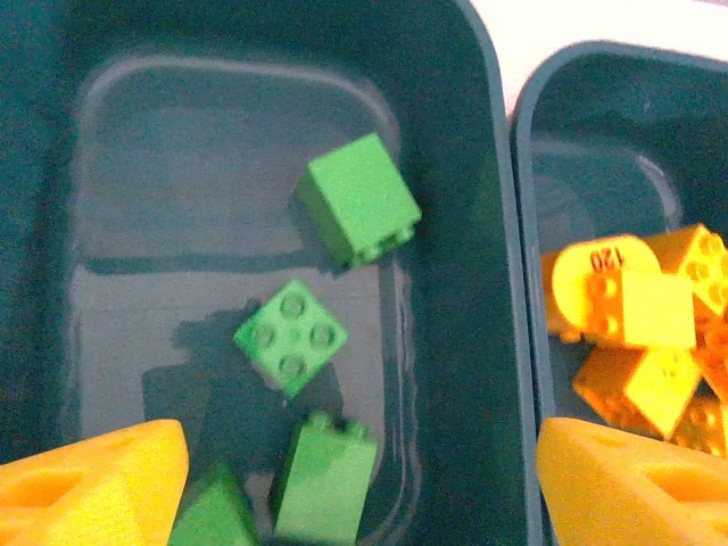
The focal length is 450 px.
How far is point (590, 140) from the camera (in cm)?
23.5
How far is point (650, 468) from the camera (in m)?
0.07
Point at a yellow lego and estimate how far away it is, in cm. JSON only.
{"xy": [640, 389], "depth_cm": 19.5}
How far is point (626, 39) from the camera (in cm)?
26.9
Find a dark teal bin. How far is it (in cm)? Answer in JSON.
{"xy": [163, 127], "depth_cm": 18.1}
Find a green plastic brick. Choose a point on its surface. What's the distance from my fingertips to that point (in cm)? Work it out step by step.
Where the fingertips would meet: at (361, 443), depth ≈ 9.3 cm
Green plastic brick: at (362, 207), depth ≈ 16.9 cm
Ahead = object depth - fingertip depth = 16.9 - 9.3 = 7.6 cm
Right of the fingertips ≈ 0.1 cm
Down from the fingertips ≈ -6.0 cm
Distance = √(ahead² + right² + down²) = √(7.6² + 0.1² + (-6.0)²) = 9.7 cm
